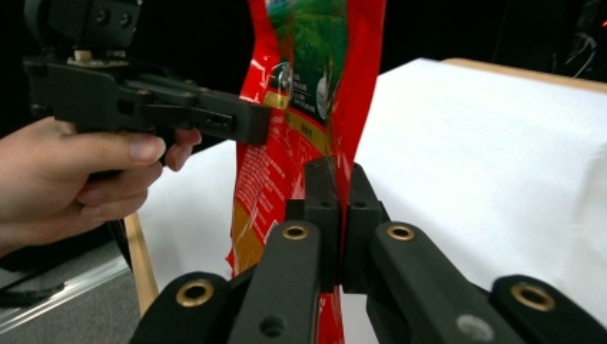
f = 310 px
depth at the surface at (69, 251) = 1.206m
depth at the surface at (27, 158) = 0.166m
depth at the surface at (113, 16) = 0.179m
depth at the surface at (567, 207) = 0.236m
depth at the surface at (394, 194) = 0.283m
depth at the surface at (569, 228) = 0.221m
